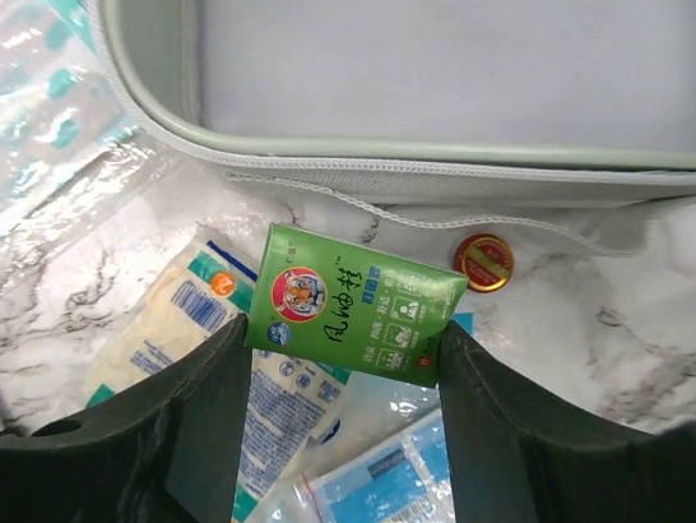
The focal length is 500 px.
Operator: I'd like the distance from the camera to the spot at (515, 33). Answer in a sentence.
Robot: Along the camera's viewing axis, the spot at (515, 33) is 212 millimeters out.
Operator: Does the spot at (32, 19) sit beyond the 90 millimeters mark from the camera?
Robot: yes
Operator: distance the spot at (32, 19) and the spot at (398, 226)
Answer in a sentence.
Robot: The straight-line distance between the spot at (32, 19) and the spot at (398, 226) is 167 millimeters.
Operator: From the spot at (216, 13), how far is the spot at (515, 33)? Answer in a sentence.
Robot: The straight-line distance between the spot at (216, 13) and the spot at (515, 33) is 126 millimeters.
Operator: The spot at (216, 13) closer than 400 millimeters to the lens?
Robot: yes
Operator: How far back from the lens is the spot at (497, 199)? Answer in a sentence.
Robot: From where the picture was taken, the spot at (497, 199) is about 185 millimeters away.
